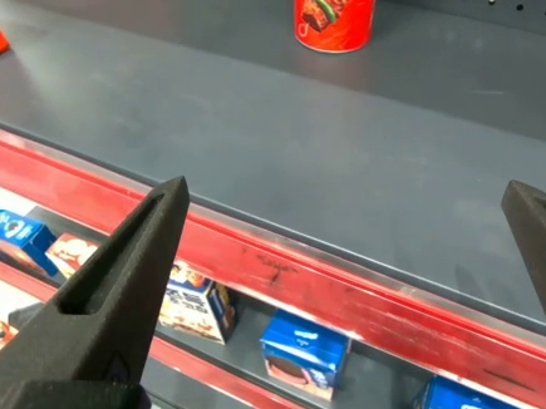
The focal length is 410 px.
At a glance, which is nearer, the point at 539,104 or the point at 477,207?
the point at 477,207

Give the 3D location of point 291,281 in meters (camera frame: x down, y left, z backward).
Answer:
(0.050, -0.013, -0.266)

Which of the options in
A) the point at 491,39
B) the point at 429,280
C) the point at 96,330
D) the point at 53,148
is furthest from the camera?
the point at 491,39

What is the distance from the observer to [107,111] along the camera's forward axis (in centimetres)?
31.8

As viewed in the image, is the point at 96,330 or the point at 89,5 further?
the point at 89,5

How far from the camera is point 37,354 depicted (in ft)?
0.23

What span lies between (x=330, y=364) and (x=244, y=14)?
38.1cm

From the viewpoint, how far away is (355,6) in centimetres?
33.6

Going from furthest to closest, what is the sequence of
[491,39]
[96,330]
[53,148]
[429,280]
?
[491,39], [53,148], [429,280], [96,330]

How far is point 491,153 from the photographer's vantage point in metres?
0.29

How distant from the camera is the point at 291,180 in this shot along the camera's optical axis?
0.28 m

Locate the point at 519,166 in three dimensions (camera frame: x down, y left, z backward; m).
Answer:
(-0.028, -0.179, -0.281)

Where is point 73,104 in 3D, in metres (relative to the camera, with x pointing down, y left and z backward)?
(-0.074, 0.147, -0.324)

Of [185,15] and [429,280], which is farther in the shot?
[185,15]

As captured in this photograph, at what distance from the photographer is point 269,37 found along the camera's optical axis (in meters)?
0.38

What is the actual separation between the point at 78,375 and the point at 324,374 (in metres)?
0.46

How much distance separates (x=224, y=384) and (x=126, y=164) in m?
0.41

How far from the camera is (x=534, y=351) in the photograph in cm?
20.6

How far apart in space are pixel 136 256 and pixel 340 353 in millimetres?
419

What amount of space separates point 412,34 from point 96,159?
30.0 cm

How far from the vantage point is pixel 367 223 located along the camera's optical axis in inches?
9.98

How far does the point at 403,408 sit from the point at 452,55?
1.437 ft

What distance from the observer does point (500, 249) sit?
240mm
